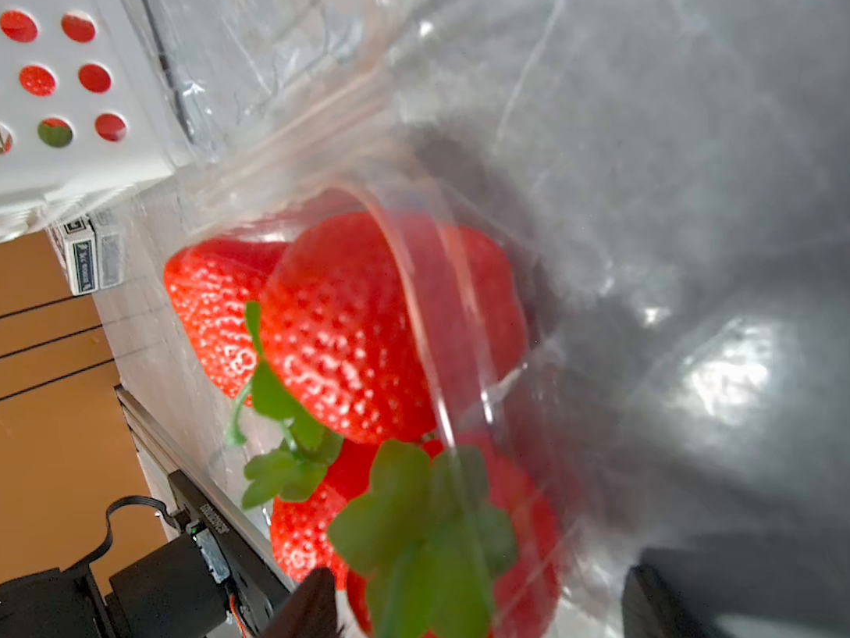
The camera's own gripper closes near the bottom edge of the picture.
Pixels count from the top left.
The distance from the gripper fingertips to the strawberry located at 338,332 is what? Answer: 53 mm
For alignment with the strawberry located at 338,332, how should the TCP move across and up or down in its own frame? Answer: left: 24 mm / up: 46 mm
